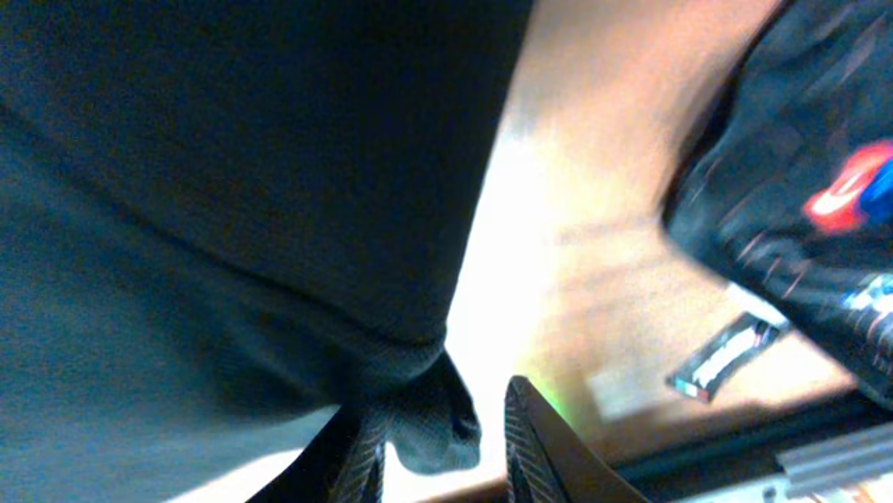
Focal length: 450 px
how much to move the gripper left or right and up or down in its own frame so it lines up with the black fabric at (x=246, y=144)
54 millimetres to the left / 46 millimetres up.
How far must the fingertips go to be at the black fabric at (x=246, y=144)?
88 millimetres.
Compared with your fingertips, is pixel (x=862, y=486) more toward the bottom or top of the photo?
Bottom.
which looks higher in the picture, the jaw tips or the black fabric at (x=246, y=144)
The black fabric at (x=246, y=144).
